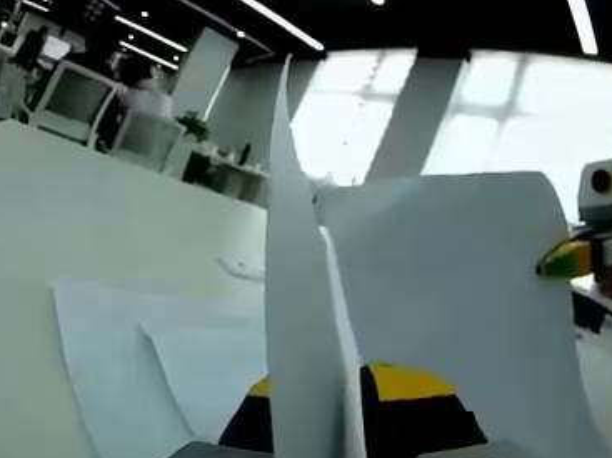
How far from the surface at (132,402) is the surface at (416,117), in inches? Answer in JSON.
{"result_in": 138.3}
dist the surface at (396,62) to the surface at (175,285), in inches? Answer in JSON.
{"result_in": 159.9}
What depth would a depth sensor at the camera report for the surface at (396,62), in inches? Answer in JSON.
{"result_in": 144.5}
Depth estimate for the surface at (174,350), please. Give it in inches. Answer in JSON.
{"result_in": 8.9}
